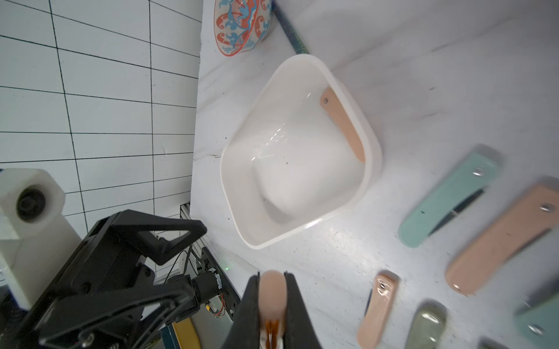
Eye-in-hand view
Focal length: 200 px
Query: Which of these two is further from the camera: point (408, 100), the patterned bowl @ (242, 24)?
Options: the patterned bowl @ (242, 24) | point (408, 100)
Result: the patterned bowl @ (242, 24)
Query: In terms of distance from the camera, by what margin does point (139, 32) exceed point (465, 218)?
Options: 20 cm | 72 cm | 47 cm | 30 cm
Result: 30 cm
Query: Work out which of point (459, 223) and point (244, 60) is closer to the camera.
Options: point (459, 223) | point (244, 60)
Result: point (459, 223)
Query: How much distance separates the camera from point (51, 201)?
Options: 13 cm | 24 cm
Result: 13 cm
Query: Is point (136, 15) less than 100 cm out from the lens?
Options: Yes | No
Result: Yes
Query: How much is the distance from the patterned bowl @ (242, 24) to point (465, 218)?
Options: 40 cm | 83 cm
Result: 40 cm
